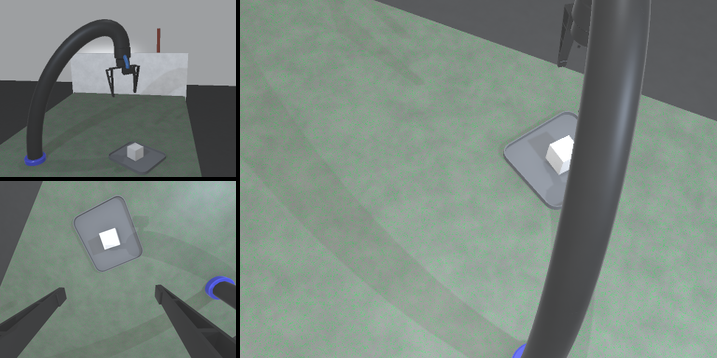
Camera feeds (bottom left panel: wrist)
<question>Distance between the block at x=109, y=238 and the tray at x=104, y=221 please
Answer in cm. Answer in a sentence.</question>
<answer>As the crow flies, the block at x=109, y=238 to the tray at x=104, y=221 is 7.5 cm.</answer>
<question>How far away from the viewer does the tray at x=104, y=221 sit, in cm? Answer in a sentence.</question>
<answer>The tray at x=104, y=221 has a depth from the camera of 34.5 cm.</answer>
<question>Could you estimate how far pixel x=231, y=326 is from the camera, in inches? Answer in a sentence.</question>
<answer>The camera is separated from pixel x=231, y=326 by 17.8 in.</answer>
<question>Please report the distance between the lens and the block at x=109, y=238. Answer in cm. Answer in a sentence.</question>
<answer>Along the camera's viewing axis, the block at x=109, y=238 is 31.3 cm out.</answer>
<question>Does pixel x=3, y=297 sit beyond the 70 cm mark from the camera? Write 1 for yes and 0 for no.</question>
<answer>0</answer>
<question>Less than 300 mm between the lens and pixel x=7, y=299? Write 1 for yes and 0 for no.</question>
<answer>0</answer>
